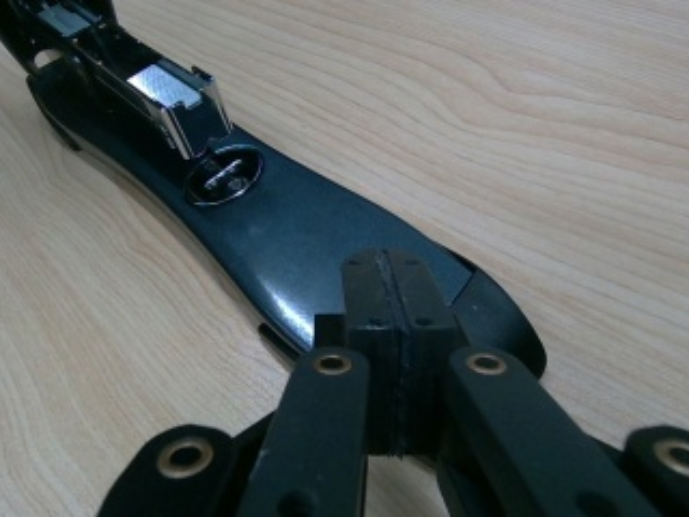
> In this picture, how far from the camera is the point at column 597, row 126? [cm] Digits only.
16.4
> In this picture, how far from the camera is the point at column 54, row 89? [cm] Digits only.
18.8
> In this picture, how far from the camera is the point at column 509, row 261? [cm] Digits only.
13.6
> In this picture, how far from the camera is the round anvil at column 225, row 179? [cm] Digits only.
14.8
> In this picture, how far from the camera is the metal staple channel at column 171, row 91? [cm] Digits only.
13.3
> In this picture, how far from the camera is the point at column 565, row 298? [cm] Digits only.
12.7
